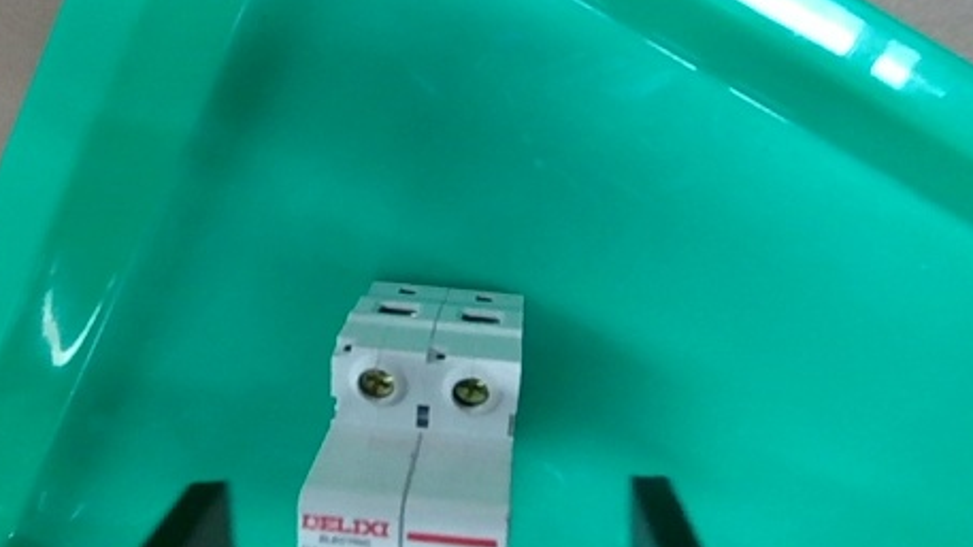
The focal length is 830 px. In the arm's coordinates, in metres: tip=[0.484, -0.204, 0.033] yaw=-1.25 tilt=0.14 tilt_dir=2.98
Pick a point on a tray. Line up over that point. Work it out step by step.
Tray: pixel (756, 245)
Where the gripper would land: (429, 505)
Error right in the picture ≈ 0.071 m
Error up in the picture ≈ 0.043 m
Picture right, in the arm's axes = (cos(yaw), sin(yaw)) = (cos(-1.25), sin(-1.25)) = (0.315, -0.949)
Picture up, in the arm's axes = (-sin(yaw), cos(yaw)) = (0.949, 0.315)
Move = error right * picture right + error up * picture up = 0.071 * (0.315, -0.949) + 0.043 * (0.949, 0.315) = (0.063, -0.054) m
New position = tip + move = (0.484, -0.204) + (0.063, -0.054) = (0.547, -0.258) m
Length of the move = sqrt(0.063^2 + (-0.054)^2) = 0.083 m
Lined up already (within 0.02 m)? 0.083 >= 0.02, so no
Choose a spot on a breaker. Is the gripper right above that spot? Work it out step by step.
Breaker: pixel (416, 524)
Where the gripper would land: (429, 505)
Error right in the picture ≈ 0.001 m
Error up in the picture ≈ 0.011 m (measured parallel to the ground, though from here the point appears below the landing spot)
Picture right, in the arm's axes = (cos(yaw), sin(yaw)) = (cos(-1.25), sin(-1.25)) = (0.315, -0.949)
Picture up, in the arm's axes = (-sin(yaw), cos(yaw)) = (0.949, 0.315)
Move = error right * picture right + error up * picture up = 0.001 * (0.315, -0.949) + 0.011 * (0.949, 0.315) = (0.011, 0.003) m
New position = tip + move = (0.484, -0.204) + (0.011, 0.003) = (0.495, -0.201) m
Length of the move = sqrt(0.011^2 + 0.003^2) = 0.011 m
Lined up (within 0.02 m)? 0.011 < 0.02, so yes
